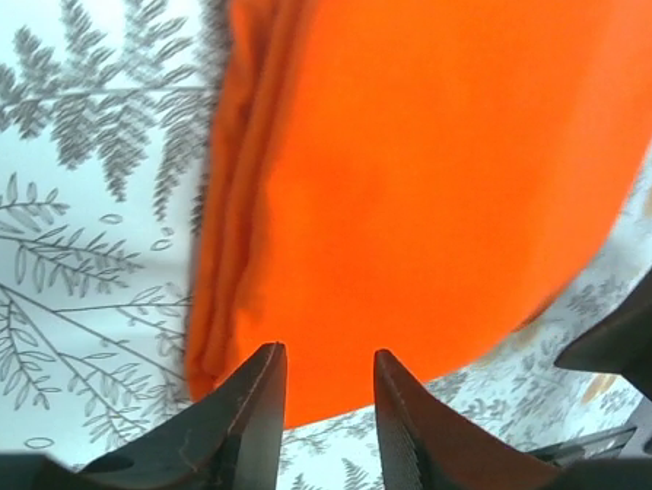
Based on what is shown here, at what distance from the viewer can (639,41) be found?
220 mm

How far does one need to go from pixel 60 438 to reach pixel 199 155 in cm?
9.3

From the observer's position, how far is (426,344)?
0.214 metres

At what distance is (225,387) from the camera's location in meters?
0.109

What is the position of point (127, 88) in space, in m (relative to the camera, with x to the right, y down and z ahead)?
(-0.046, -0.036, 0.134)

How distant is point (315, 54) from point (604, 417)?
61.7 centimetres

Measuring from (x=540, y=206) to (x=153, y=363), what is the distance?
154mm

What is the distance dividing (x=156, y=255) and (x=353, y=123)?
2.54 inches

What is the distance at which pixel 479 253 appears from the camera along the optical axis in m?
0.211

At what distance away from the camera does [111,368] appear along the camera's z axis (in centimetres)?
16.6

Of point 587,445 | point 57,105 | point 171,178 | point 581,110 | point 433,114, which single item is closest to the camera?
point 57,105

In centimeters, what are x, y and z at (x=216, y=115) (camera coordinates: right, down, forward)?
(-2.8, -3.3, 15.0)

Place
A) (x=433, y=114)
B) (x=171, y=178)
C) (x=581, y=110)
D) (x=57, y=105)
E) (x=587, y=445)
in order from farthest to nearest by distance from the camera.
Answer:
(x=587, y=445), (x=581, y=110), (x=433, y=114), (x=171, y=178), (x=57, y=105)

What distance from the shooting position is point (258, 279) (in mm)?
157

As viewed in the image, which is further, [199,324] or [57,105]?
[199,324]

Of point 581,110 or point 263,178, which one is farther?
point 581,110

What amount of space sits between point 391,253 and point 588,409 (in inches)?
18.16

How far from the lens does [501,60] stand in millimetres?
180

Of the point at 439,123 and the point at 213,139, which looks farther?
the point at 439,123

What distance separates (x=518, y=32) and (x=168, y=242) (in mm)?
123

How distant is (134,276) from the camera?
0.157 metres

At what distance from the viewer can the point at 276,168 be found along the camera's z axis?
0.471 feet

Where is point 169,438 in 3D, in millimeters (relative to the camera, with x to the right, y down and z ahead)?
(-23, 29, 83)
